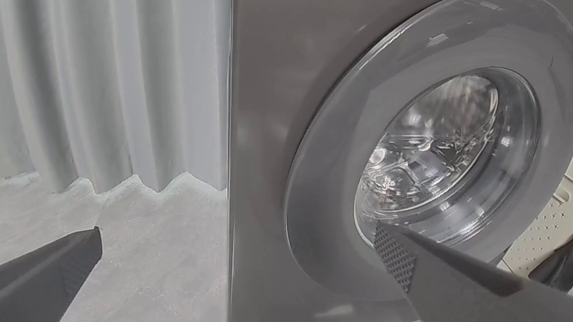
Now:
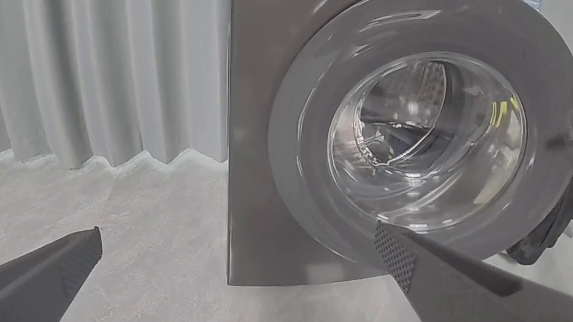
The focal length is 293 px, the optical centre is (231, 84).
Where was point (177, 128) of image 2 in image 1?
[169, 150]
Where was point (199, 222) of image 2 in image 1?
[195, 260]
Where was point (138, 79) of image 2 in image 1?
[126, 95]
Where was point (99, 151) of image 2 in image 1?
[84, 173]
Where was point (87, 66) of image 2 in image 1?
[68, 79]
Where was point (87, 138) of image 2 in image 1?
[71, 158]
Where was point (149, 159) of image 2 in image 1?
[139, 184]
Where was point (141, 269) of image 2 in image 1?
[129, 318]
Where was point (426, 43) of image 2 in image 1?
[490, 70]
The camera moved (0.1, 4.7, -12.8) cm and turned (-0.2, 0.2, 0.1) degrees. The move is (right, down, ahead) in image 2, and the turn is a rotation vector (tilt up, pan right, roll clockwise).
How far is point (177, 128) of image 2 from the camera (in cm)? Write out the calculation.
Match in image 1: (169, 150)
Lens distortion: small
With the camera's turn undone = (169, 150) rotated by (0.2, -0.2, -0.1) degrees = (168, 149)
Shift in y = 149 - 128 = 21 px
Pixels from centre = 149 - 84 = 65 px
Depth = (focal length * move down - pixels from centre * move ahead) / shift = (293 * 4.7 - 65 * (-12.8)) / 21 = (1377.1 - (-832)) / 21 = 2209.1 / 21 = 105.2 cm
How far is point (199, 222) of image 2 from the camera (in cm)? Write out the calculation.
Match in image 1: (195, 260)
Lens distortion: too large to triangulate
Depth ≈ 82.9 cm
